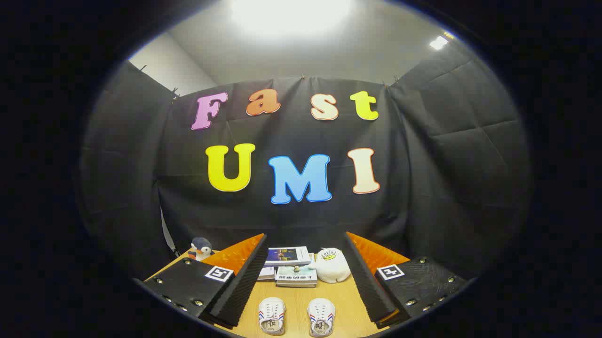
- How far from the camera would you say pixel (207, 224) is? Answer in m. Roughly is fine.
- 0.85 m.
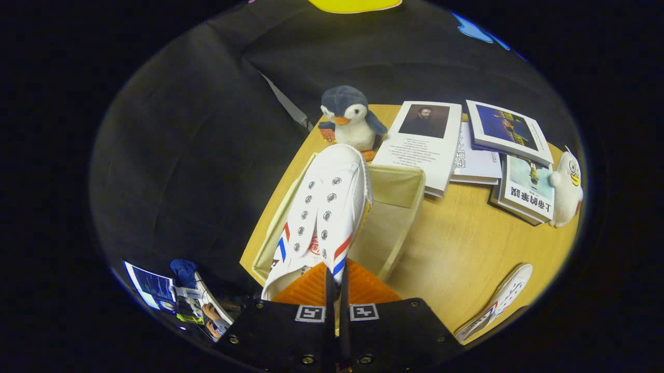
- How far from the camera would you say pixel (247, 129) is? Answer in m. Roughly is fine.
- 0.72 m.
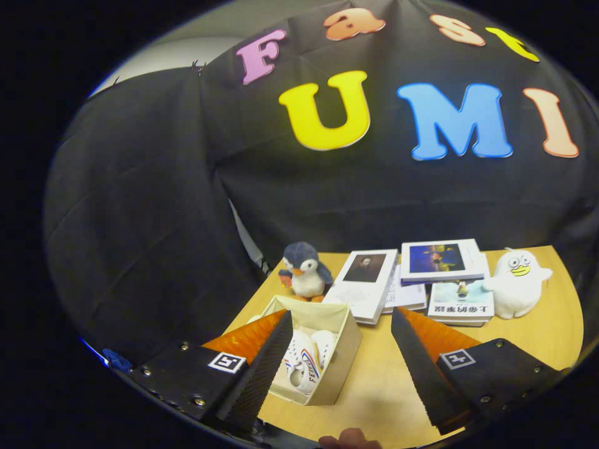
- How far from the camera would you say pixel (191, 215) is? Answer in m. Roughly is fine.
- 0.95 m.
